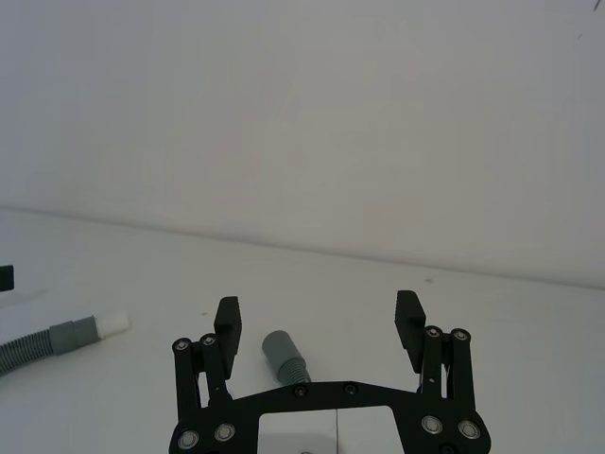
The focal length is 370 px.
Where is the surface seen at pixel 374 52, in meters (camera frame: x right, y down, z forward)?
(0.076, -0.189, 0.401)

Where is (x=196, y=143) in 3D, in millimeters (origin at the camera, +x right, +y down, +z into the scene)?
(-146, -113, 501)

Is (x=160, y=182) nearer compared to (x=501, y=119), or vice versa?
(x=501, y=119)

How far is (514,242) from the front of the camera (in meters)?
0.471

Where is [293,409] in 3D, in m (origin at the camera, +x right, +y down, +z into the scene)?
(-0.003, 0.055, 0.111)

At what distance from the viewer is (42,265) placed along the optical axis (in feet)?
1.562

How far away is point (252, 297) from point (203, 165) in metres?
0.206

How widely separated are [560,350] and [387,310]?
16.9cm

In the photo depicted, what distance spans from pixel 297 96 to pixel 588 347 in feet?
1.336

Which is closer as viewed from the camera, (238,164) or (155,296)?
(155,296)

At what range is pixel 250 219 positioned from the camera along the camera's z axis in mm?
541

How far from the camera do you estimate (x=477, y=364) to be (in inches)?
13.36

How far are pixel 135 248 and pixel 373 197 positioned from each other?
0.337m

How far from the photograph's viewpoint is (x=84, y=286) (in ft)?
1.438

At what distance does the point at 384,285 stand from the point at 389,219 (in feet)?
0.304

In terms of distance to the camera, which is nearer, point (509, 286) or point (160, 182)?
point (509, 286)

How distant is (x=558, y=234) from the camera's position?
0.455 meters

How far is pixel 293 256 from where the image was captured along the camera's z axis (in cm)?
50.6

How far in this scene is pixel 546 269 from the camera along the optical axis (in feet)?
1.570

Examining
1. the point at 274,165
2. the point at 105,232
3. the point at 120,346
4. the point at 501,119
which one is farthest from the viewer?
the point at 105,232

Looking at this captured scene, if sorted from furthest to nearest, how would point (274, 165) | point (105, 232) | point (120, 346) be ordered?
point (105, 232), point (274, 165), point (120, 346)

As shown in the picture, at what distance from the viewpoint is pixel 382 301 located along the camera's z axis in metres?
0.419

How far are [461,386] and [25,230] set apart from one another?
644 millimetres
